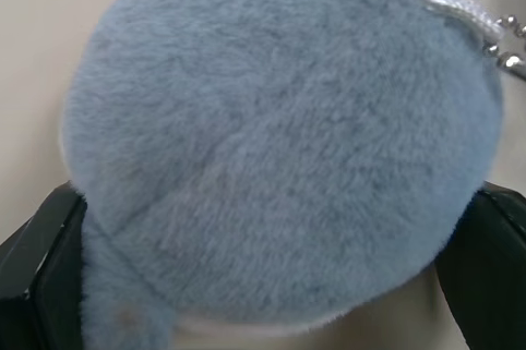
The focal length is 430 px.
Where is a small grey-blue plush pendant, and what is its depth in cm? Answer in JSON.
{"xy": [271, 124], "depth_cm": 6.5}
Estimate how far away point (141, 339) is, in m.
0.073
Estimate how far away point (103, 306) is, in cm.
7.3
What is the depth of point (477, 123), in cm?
7.1
